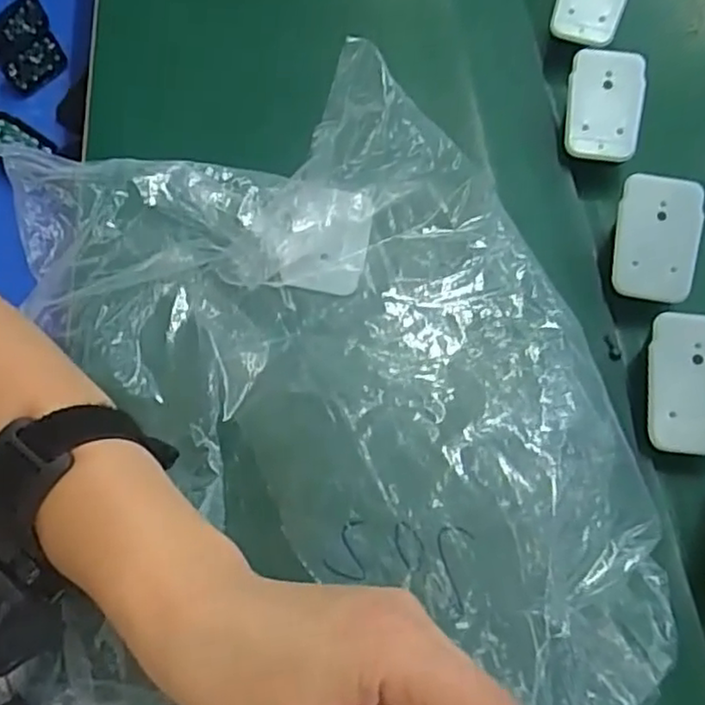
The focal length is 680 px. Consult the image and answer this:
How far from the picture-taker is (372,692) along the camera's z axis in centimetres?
20.1

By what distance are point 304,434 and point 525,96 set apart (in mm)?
303

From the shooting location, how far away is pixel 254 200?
36.7 cm

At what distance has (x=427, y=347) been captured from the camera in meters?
0.32

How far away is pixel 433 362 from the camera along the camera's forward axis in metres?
0.31

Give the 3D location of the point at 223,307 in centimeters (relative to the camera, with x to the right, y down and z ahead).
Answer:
(-6.8, -2.4, 36.1)

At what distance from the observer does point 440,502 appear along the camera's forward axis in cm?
29.9

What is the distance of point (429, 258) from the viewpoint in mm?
346

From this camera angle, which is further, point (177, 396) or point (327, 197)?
point (327, 197)

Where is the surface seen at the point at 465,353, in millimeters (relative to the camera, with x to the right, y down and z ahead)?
(52, 1, 311)

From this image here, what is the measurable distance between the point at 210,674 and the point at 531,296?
0.705 feet

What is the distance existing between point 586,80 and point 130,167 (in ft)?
0.88

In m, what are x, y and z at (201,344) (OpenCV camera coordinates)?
(-0.077, -0.004, 0.350)

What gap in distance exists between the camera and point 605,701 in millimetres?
277

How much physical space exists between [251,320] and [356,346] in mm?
77

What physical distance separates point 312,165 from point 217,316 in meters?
0.09

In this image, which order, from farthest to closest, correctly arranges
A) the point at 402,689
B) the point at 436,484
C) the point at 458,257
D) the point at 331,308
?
1. the point at 331,308
2. the point at 458,257
3. the point at 436,484
4. the point at 402,689

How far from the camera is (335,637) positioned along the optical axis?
0.668 ft

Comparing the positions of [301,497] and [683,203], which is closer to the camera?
[301,497]

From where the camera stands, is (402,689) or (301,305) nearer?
(402,689)

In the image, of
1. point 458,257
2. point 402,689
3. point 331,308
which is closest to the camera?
point 402,689

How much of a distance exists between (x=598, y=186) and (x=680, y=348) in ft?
0.41

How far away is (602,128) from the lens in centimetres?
40.4
